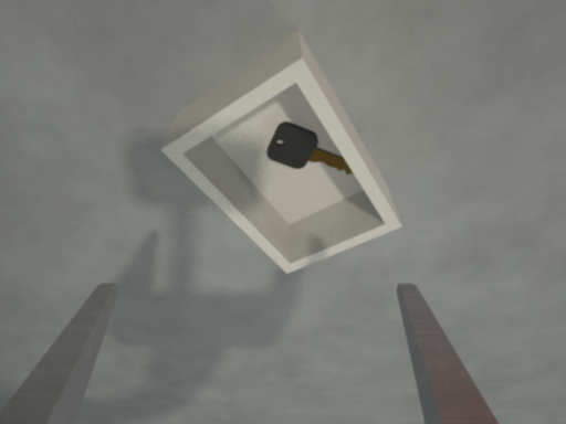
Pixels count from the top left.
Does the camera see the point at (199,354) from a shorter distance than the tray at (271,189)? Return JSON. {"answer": false}
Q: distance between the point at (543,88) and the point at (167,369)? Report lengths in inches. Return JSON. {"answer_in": 14.5}
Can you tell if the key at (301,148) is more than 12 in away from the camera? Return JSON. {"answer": false}
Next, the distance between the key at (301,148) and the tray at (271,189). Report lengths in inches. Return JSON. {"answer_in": 1.3}
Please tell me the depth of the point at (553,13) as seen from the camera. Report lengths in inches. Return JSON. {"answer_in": 5.7}
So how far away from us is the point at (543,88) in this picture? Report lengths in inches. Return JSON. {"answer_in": 6.5}
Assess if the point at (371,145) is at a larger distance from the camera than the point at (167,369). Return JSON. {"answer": false}
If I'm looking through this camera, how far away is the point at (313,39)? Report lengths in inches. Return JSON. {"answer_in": 5.9}
